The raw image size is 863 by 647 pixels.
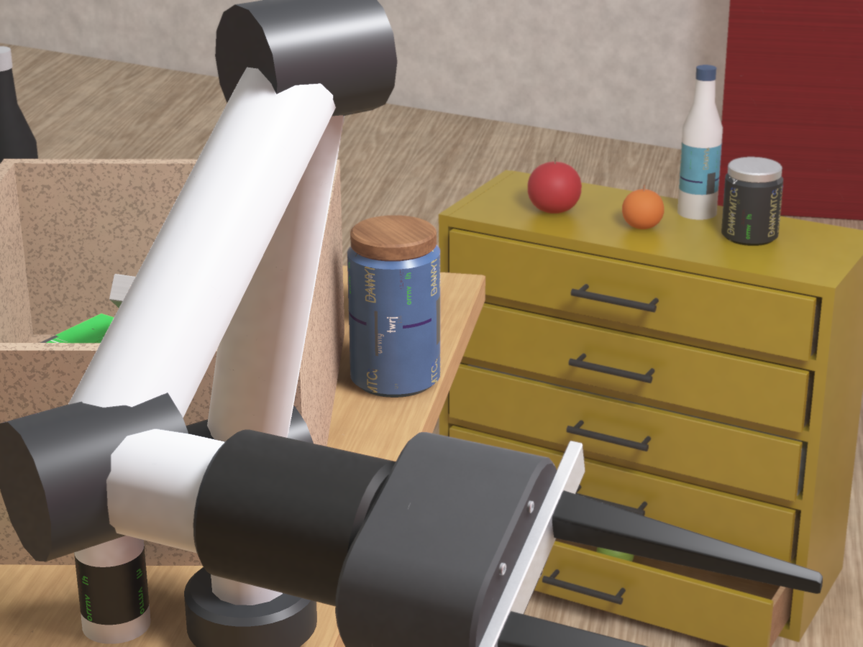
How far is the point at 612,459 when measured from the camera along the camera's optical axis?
8.595 ft

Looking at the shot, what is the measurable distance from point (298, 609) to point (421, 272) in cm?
38.8

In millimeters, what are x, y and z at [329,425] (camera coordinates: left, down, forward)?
(84, 84, 1389)

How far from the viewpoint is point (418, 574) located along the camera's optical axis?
2.222ft

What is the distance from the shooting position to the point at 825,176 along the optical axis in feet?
13.748

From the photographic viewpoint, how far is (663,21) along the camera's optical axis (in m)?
4.626

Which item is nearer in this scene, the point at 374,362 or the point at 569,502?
the point at 569,502

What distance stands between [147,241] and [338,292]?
184mm

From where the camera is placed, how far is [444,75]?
5.024 meters

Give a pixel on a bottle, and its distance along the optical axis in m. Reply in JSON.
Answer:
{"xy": [113, 590], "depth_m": 1.102}

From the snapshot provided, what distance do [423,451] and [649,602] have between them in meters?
1.920

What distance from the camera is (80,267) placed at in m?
1.533

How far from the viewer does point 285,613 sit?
1092 mm

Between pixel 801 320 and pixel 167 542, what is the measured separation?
1.735 metres

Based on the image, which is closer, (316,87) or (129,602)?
(316,87)

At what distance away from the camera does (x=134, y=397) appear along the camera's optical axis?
0.773 metres

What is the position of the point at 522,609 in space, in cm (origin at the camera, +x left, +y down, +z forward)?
(-3.8, 11.9, 69.9)

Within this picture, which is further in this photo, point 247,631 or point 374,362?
point 374,362
